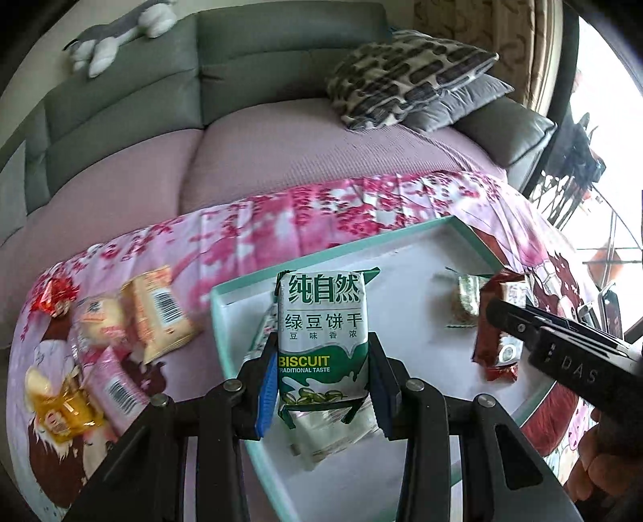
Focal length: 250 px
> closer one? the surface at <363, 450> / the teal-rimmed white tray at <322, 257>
The surface at <363, 450>.
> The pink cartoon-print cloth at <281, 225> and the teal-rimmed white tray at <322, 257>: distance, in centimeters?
8.2 centimeters.
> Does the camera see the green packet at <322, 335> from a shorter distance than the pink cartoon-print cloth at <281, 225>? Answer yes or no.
Yes.
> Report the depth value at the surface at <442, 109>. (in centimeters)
43.9 centimeters.
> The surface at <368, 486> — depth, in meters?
0.134 meters.
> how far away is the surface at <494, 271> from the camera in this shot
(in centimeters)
23.4 centimeters.
